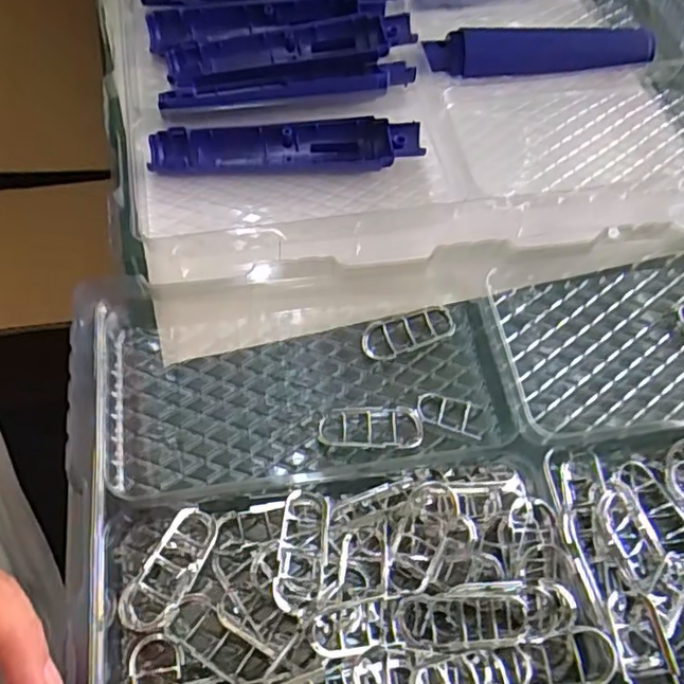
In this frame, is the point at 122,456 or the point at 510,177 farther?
the point at 510,177

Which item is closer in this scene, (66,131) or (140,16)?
(140,16)

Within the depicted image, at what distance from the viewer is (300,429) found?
1.039ft

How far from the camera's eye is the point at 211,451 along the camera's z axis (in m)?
0.308

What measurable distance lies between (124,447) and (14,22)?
70.8 centimetres

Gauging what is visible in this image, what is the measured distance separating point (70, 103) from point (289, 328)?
0.641 metres

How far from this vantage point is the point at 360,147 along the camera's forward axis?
40.5cm

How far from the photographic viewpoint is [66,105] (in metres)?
0.811

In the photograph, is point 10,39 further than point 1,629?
Yes

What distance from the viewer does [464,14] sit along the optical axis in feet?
1.616

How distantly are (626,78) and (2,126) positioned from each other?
0.766m

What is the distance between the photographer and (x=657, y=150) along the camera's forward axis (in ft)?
1.392

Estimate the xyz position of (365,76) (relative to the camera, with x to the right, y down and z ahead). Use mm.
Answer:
(16, -175, 411)

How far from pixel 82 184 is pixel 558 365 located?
0.429 metres

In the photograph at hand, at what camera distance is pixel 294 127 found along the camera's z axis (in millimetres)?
393

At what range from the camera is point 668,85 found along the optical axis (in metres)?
0.463

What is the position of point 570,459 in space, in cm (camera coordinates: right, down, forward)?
(11.4, 5.8, 31.1)

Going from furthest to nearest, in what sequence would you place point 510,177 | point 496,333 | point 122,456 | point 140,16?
point 140,16 → point 510,177 → point 496,333 → point 122,456

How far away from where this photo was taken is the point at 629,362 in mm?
352

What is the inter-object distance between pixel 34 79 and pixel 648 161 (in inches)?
29.52

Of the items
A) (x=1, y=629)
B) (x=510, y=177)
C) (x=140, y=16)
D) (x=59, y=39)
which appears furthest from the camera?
(x=59, y=39)

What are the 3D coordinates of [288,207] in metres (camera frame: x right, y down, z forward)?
(-0.033, -0.084, 0.388)
